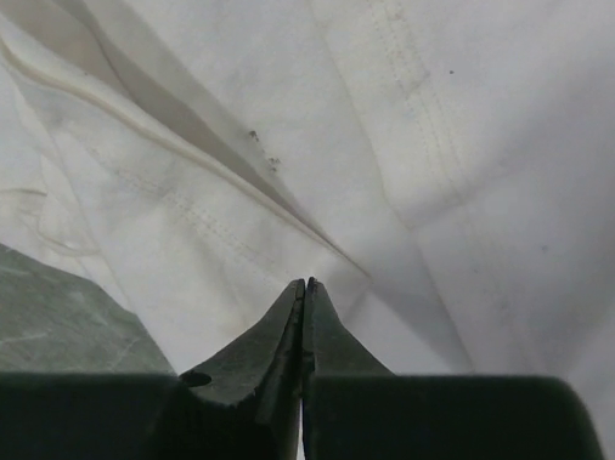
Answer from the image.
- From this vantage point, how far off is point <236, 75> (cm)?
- I'd say 14.4 cm.
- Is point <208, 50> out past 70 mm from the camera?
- Yes
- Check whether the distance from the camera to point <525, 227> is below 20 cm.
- Yes
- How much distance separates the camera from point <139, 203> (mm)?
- Roughly 154 mm.
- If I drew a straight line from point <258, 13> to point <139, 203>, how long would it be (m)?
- The distance is about 0.068 m.
